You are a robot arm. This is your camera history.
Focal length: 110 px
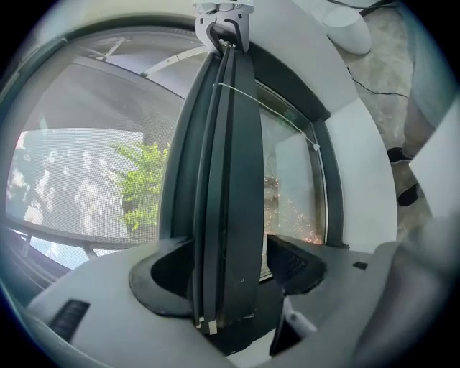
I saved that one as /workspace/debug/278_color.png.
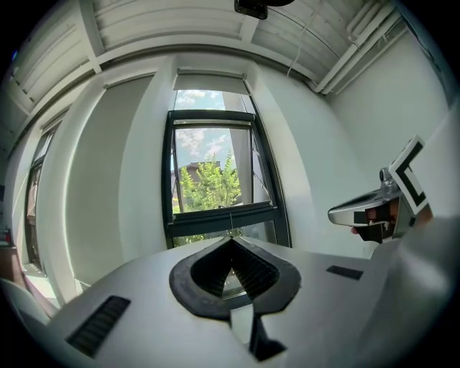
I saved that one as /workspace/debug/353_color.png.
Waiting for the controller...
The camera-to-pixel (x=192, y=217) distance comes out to 23 in.
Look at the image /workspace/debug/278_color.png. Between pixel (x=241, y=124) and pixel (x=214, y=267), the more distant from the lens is pixel (x=241, y=124).
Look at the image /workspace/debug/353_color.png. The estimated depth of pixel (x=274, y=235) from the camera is 30 in.
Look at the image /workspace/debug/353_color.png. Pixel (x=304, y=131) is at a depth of 23 in.
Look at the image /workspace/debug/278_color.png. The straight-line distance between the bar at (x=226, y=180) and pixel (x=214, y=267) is 4 in.
